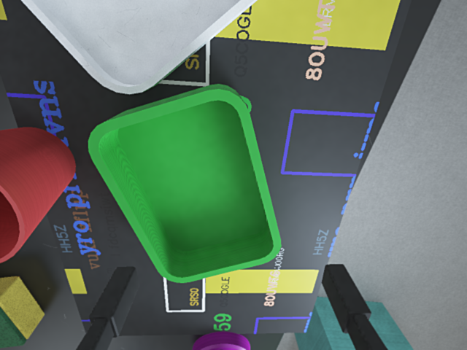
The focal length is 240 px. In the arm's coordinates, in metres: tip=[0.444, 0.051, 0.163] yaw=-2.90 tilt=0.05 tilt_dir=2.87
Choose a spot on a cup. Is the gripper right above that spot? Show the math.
Cup: at (29, 182)
Spot straight below the gripper: (224, 163)
Gap right in the image ~ -0.132 m
Gap up in the image ~ 0.016 m (measured parallel to the ground, though from here the point appears below the landing spot)
Image right, in the arm's axes = (cos(yaw), sin(yaw)) = (cos(-2.90), sin(-2.90)) = (-0.971, -0.239)
Image up, in the arm's axes = (-sin(yaw), cos(yaw)) = (0.239, -0.971)
Move = gap right * image right + gap up * image up = -0.132 * (-0.971, -0.239) + 0.016 * (0.239, -0.971) = (0.132, 0.016) m
Goal = tip + move = (0.444, 0.051) + (0.132, 0.016) = (0.576, 0.067) m
Length of the move = sqrt(0.132**2 + 0.016**2) = 0.133 m
Lined up (within 0.02 m)? 0.133 >= 0.02, so no
